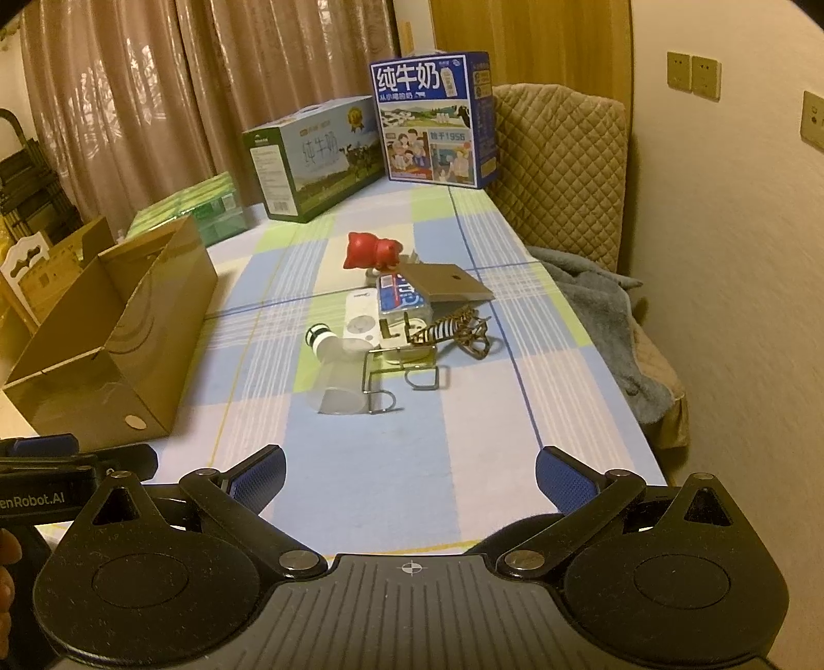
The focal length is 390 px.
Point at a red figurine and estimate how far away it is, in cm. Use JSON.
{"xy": [367, 250], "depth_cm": 46.2}
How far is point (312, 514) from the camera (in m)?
0.28
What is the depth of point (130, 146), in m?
1.25
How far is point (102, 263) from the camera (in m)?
0.50
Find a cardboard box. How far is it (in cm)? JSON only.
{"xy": [436, 105], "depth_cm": 62.0}
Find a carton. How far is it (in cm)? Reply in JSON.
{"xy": [319, 154], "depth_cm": 65.8}
